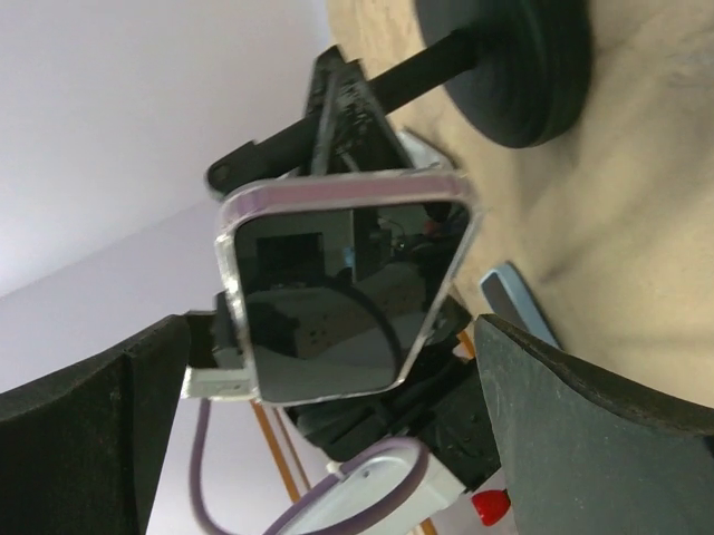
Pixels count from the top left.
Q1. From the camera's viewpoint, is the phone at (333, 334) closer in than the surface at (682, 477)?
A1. no

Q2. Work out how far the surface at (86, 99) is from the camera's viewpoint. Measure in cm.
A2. approximately 52.6cm

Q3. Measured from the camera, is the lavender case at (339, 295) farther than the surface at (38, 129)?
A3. no

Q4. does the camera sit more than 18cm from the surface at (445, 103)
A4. yes

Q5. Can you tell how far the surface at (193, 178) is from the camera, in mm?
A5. approximately 771mm

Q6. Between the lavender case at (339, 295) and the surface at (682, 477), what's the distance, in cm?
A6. approximately 11.0cm

